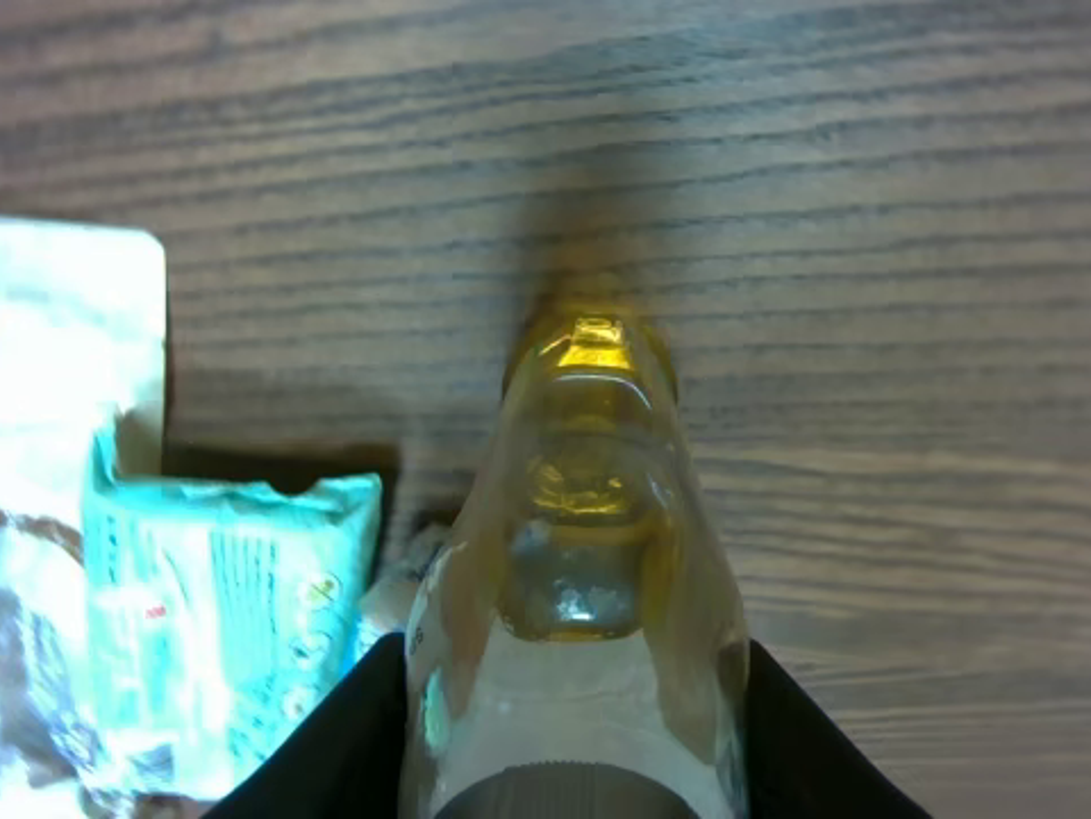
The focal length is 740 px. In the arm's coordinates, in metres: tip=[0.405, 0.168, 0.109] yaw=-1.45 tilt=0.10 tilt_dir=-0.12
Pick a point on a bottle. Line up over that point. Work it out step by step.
Bottle: at (630, 738)
Spot straight below the gripper: (584, 398)
Offset right in the image ≈ 0.004 m
Offset up in the image ≈ 0.006 m (measured in the arm's xy plane; from this camera angle, the point appears below the landing spot)
Image right, in the arm's axes = (cos(yaw), sin(yaw)) = (cos(-1.45), sin(-1.45)) = (0.121, -0.993)
Image up, in the arm's axes = (-sin(yaw), cos(yaw)) = (0.993, 0.121)
Move = offset right × image right + offset up × image up = 0.004 × (0.121, -0.993) + 0.006 × (0.993, 0.121) = (0.006, -0.003) m
Target = tip + move = (0.405, 0.168) + (0.006, -0.003) = (0.411, 0.165) m
Length of the move = √(0.006² + (-0.003)²) = 0.007 m
Already lined up (within 0.02 m)? 0.007 < 0.02, so yes
